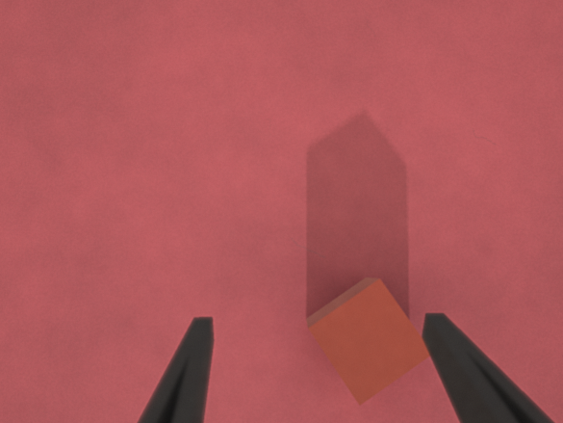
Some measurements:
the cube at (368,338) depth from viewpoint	11.4 cm
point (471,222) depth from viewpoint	14.0 cm
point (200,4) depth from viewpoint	15.4 cm
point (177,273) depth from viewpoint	14.1 cm
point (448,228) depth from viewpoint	14.0 cm
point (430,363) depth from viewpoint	13.4 cm
